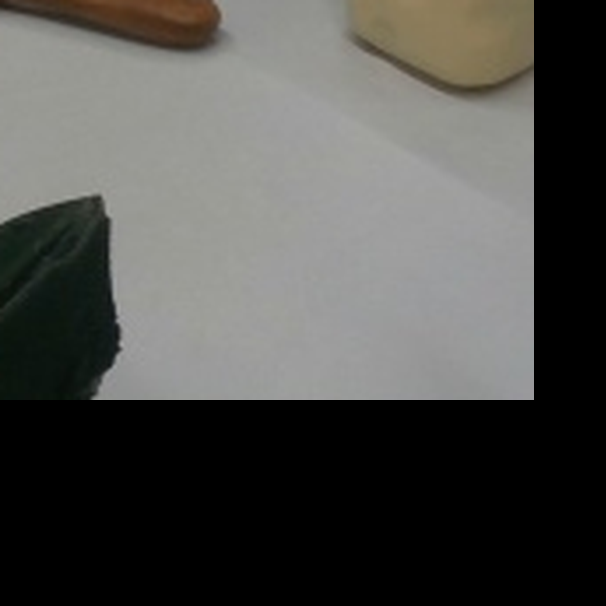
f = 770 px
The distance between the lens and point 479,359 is 20 centimetres.
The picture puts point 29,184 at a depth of 25 centimetres.
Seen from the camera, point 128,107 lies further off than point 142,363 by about 9 centimetres.
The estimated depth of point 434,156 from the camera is 28 centimetres.
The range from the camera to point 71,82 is 30 centimetres.
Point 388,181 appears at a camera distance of 26 centimetres.
